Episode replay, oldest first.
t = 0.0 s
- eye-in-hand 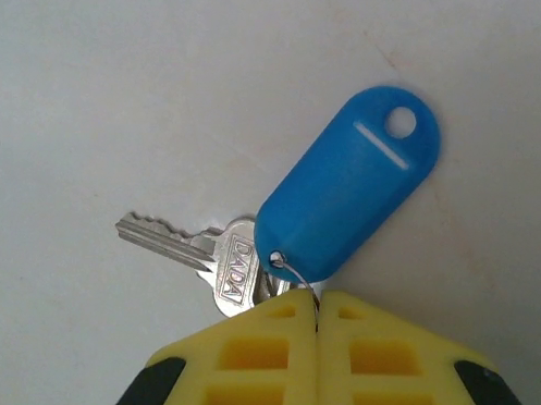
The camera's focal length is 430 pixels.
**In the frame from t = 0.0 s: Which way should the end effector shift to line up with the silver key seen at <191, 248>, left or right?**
Left, no doubt.

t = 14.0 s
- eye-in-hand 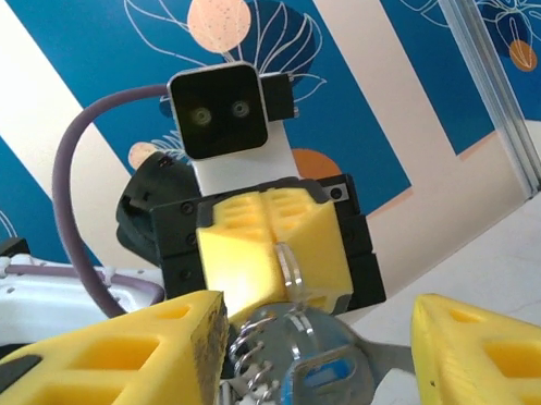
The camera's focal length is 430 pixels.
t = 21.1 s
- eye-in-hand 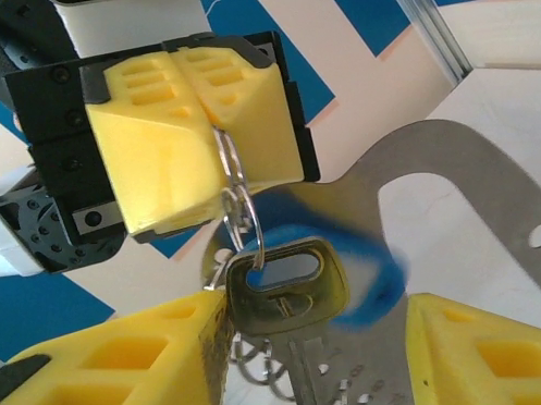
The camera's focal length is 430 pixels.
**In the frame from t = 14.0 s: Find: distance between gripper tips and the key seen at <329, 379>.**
3.0cm, roughly.

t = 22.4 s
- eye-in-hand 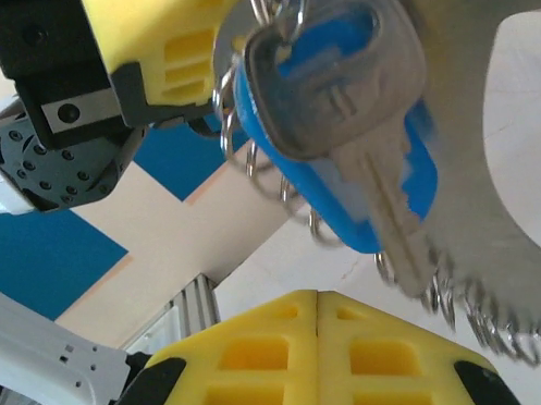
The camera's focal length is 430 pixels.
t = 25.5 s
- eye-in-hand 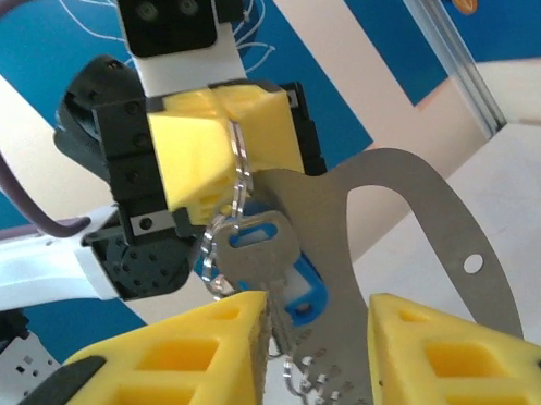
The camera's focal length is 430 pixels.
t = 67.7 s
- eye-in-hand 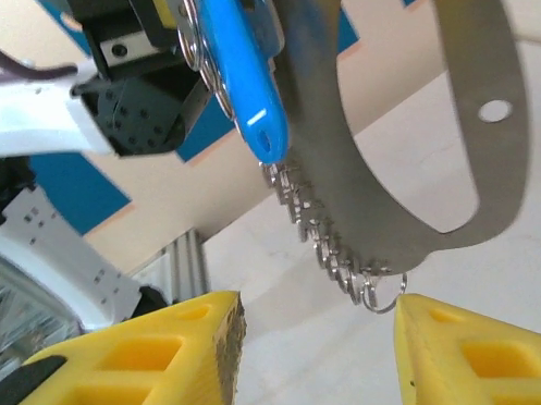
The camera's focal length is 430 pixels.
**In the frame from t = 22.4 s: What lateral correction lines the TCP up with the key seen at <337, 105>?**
Close to 0.2cm to the right.

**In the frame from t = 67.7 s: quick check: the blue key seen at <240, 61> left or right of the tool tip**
I'm going with left.

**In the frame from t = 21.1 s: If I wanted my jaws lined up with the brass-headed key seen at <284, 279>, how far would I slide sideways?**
For the brass-headed key seen at <284, 279>: 0.8cm to the left.

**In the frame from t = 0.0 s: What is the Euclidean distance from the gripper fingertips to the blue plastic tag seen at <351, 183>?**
approx 3.0cm

